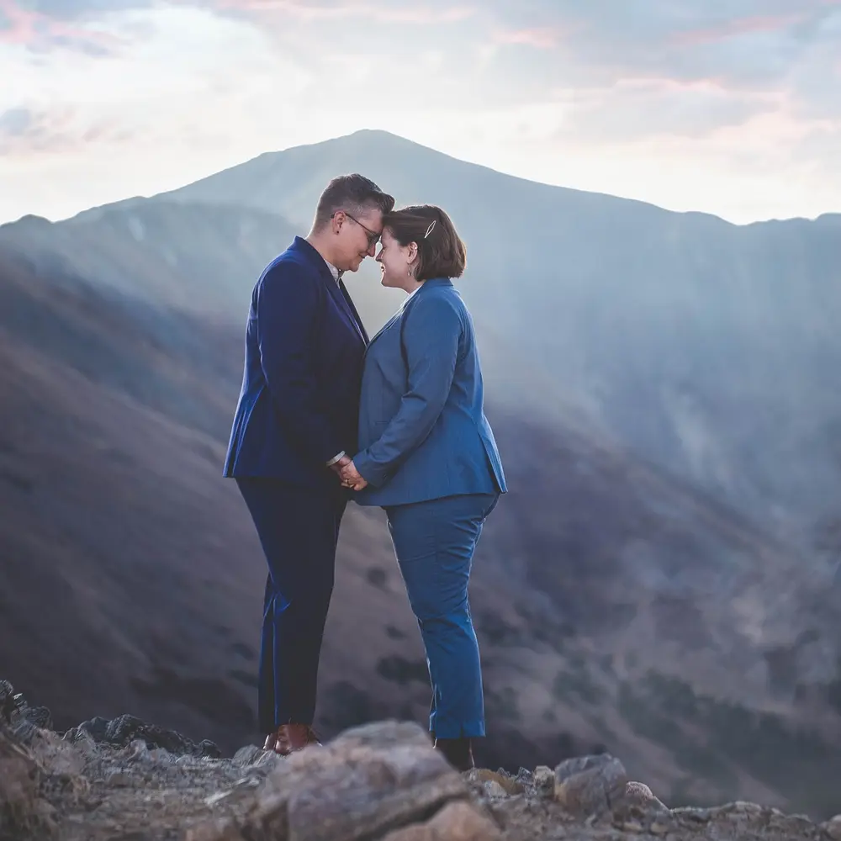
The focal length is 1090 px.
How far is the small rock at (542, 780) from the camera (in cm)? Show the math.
Opposite edges: (544, 765), (544, 794)
True span ≈ 8.1 cm
Apparent span = 794 - 765 = 29 px
Depth = focal length * true span / apparent span = 1090 * 8.1 / 29 = 304.4 cm
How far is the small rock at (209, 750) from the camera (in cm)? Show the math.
Opposite edges: (199, 753), (221, 753)
True span ≈ 9.5 cm
Apparent span = 221 - 199 = 22 px
Depth = focal length * true span / apparent span = 1090 * 9.5 / 22 = 470.7 cm
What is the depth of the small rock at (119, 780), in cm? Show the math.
Opposite edges: (107, 780), (132, 780)
True span ≈ 7.0 cm
Apparent span = 132 - 107 = 25 px
Depth = focal length * true span / apparent span = 1090 * 7.0 / 25 = 305.2 cm
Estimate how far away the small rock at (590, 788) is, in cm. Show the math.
Opposite edges: (554, 784), (626, 784)
True span ≈ 17.9 cm
Apparent span = 626 - 554 = 72 px
Depth = focal length * true span / apparent span = 1090 * 17.9 / 72 = 271.0 cm
